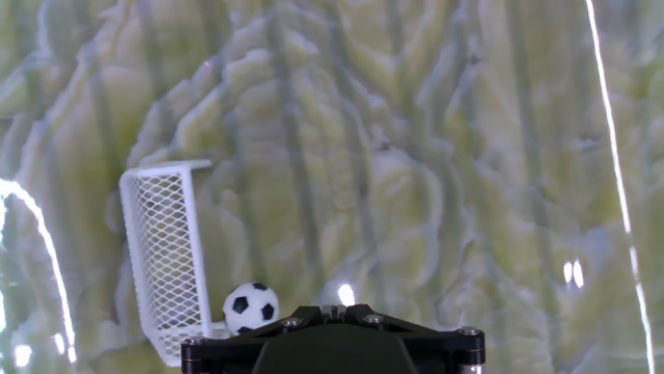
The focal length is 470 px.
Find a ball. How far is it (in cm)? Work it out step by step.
Location: (252, 301)
Endpoints: (224, 315), (276, 297)
Span in pixels = sqrt((276 - 224)^2 + (315 - 297)^2) = 55 px
Physical span: about 3.3 cm
Depth = focal length * physical span / span in pixels = 470 * 3.3 / 55 = 28.2 cm
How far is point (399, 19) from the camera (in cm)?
31.2
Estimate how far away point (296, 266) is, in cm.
32.5
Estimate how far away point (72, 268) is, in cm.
31.8
